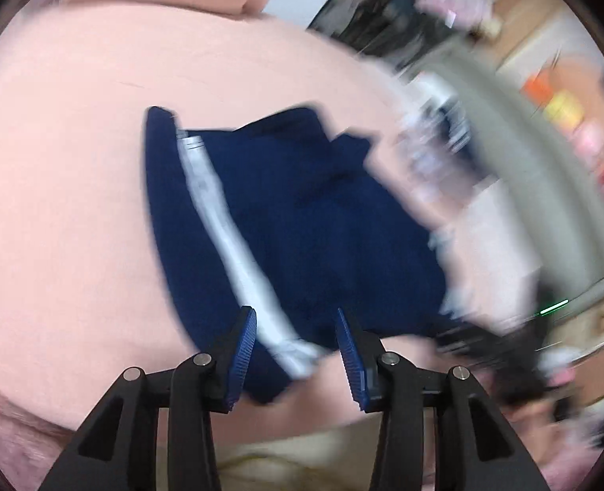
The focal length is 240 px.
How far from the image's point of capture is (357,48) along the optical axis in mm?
1577

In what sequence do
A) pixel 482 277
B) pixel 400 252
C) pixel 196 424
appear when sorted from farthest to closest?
pixel 482 277 → pixel 400 252 → pixel 196 424

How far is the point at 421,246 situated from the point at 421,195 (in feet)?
0.471

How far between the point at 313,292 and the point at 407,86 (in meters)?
1.357

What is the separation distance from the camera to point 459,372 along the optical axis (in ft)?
0.215

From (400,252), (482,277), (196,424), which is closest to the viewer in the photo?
(196,424)

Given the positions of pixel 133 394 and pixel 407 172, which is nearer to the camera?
pixel 133 394

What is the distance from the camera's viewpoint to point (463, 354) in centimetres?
21.4

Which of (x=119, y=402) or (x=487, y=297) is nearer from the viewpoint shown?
(x=119, y=402)

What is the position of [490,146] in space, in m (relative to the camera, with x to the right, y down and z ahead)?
(0.835, -0.440, 0.767)

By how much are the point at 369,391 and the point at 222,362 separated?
1.97 inches

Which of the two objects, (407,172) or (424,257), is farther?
(407,172)

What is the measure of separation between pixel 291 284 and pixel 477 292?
1.276 ft

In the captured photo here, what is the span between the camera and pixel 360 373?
0.072m

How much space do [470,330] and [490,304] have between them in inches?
10.40

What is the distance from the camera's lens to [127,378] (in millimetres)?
57

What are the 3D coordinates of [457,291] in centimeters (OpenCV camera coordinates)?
(24.7, 7.2, 32.4)

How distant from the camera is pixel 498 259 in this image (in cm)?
45.2

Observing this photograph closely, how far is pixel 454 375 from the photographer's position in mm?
65

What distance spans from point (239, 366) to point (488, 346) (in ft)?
0.869

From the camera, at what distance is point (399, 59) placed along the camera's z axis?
1593 mm

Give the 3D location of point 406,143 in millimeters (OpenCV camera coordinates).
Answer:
(225, -219, 454)

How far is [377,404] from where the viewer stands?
0.063m
